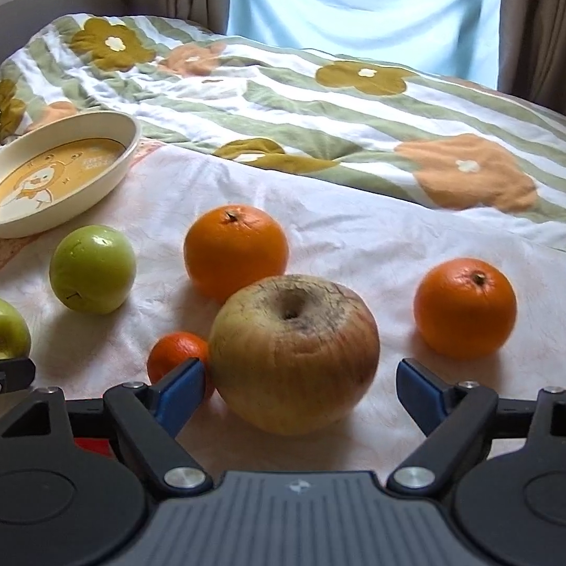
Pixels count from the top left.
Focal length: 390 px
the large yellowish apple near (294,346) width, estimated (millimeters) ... 67
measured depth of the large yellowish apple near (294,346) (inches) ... 5.5
